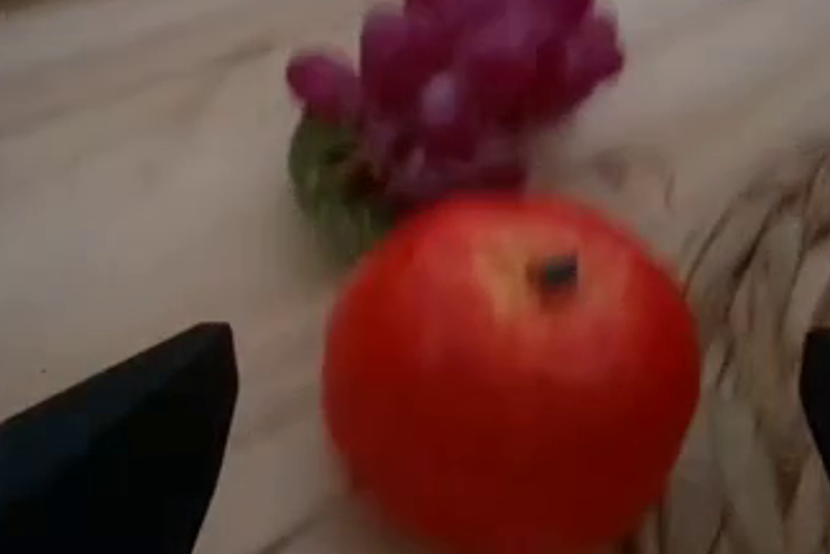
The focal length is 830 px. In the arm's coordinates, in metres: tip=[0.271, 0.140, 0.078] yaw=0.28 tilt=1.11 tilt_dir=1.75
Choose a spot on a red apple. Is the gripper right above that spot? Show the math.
Red apple: at (514, 348)
Where the gripper would land: (462, 523)
Gap right in the image ≈ 0.004 m
Gap up in the image ≈ 0.020 m
Image right, in the arm's axes = (cos(yaw), sin(yaw)) = (cos(0.28), sin(0.28)) = (0.961, 0.276)
Image up, in the arm's axes = (-sin(yaw), cos(yaw)) = (-0.276, 0.961)
Move = gap right × image right + gap up × image up = 0.004 × (0.961, 0.276) + 0.020 × (-0.276, 0.961) = (-0.002, 0.020) m
Target = tip + move = (0.271, 0.140) + (-0.002, 0.020) = (0.269, 0.160) m
Length of the move = √((-0.002)² + 0.020²) = 0.02010 m
Lined up (within 0.02 m)? 0.02010 ≥ 0.02, so no
